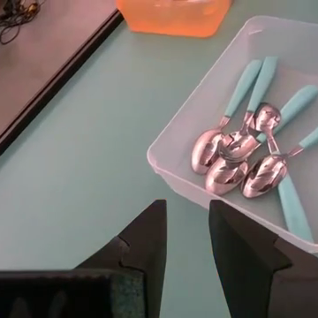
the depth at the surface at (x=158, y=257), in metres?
I'd say 0.078 m.
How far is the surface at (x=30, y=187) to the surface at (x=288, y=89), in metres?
approx 0.376 m
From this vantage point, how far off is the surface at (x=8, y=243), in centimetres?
Looks like 35.6 cm.
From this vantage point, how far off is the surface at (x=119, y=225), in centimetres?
I'd say 33.4 cm.
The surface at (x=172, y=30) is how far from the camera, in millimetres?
Maybe 492 mm.
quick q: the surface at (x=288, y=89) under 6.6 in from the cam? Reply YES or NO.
NO
